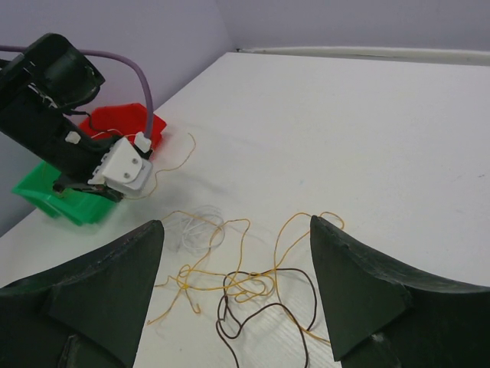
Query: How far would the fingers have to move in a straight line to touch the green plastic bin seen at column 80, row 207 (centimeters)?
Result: around 41.9 centimeters
